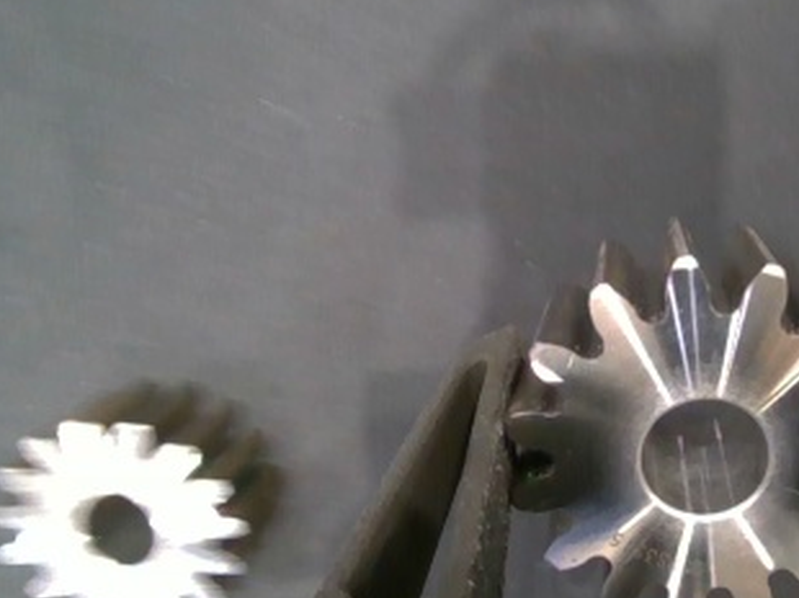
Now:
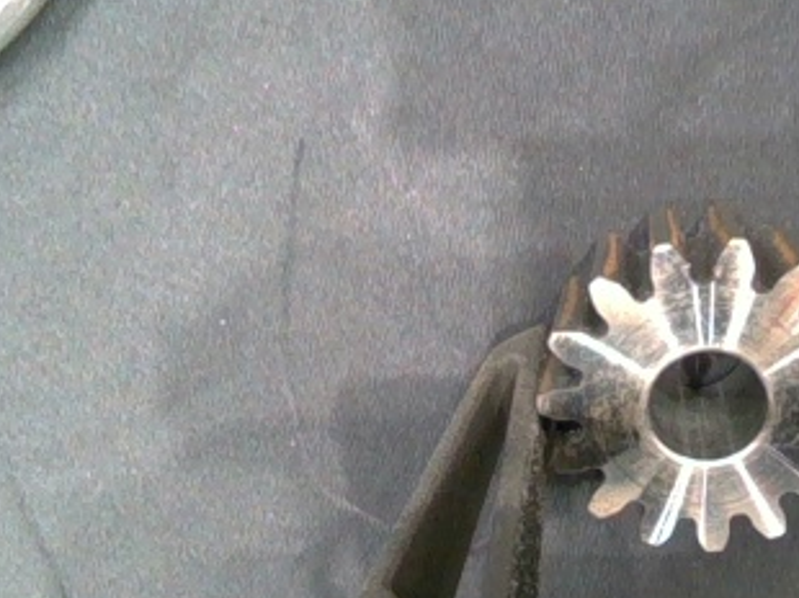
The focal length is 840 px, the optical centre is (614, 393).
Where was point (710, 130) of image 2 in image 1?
[179, 341]
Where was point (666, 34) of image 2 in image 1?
[127, 289]
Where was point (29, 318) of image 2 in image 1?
out of view
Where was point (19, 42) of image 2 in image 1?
out of view
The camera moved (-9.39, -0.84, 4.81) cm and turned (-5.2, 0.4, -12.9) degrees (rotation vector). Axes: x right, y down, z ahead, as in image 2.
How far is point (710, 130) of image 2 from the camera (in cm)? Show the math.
Same point in image 1: (179, 341)
Lens distortion: small
Corrected for the turn = (179, 341) rotated by (5.2, -0.4, 12.9) degrees = (197, 165)
Disparity in x = 197 - 710 = -513 px
Pixels from centre = 197 - 614 = -417 px
Depth = (focal length · move right - pixels from centre · move ahead) / disparity = (840 · (-9.39) - (-417) · 4.81) / (-513) = (-7887.6 - (-2005.77)) / (-513) = -5881.83 / (-513) = 11.5 cm
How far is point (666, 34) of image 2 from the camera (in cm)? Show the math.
Same point in image 1: (127, 289)
Lens distortion: small
Corrected for the turn = (127, 289) rotated by (5.2, -0.4, 12.9) degrees = (154, 100)
Disparity in x = 154 - 666 = -512 px
Pixels from centre = 154 - 614 = -460 px
Depth = (focal length · move right - pixels from centre · move ahead) / disparity = (840 · (-9.39) - (-460) · 4.81) / (-512) = (-7887.6 - (-2212.6)) / (-512) = -5675 / (-512) = 11.1 cm
